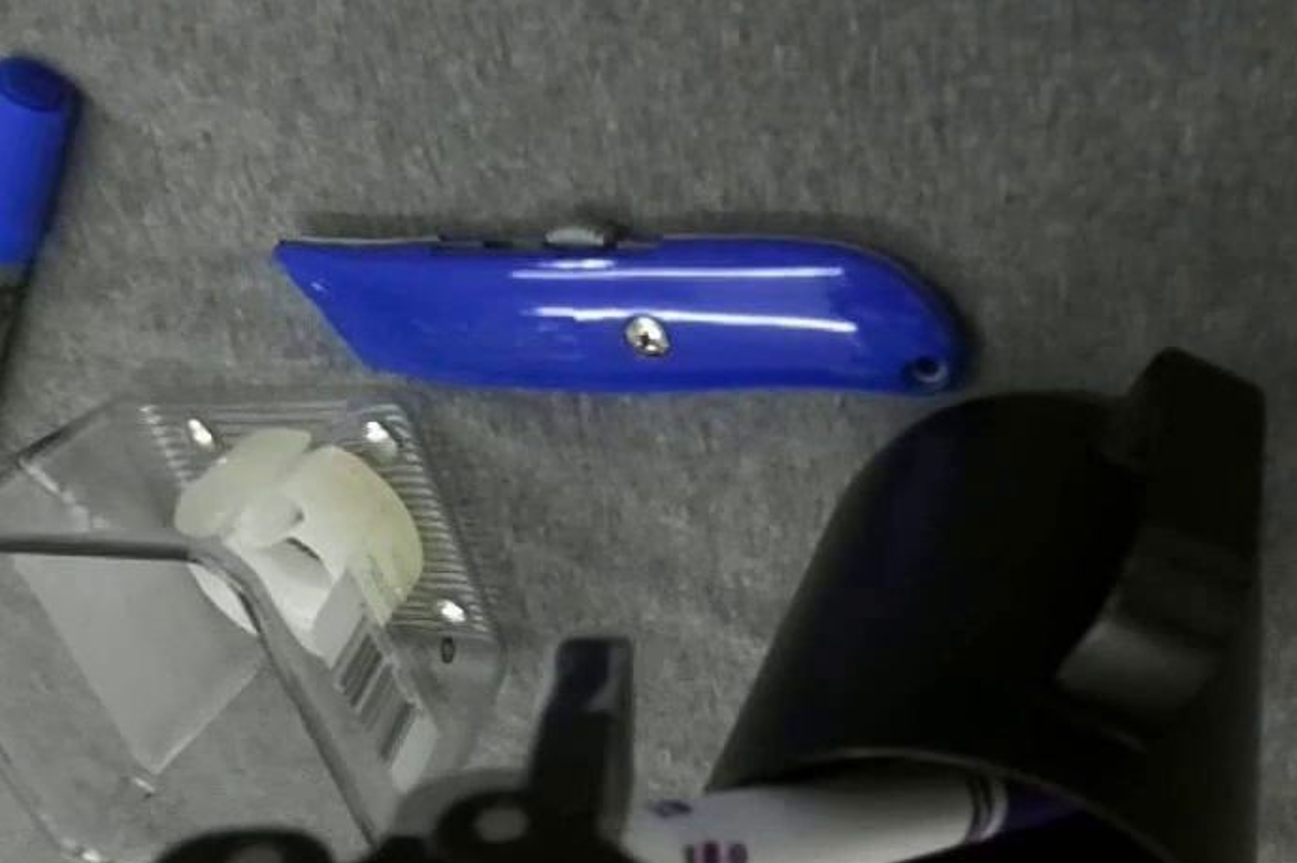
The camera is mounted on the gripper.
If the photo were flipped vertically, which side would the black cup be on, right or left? right
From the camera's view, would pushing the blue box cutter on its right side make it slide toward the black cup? no
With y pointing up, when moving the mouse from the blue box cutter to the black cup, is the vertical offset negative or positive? negative
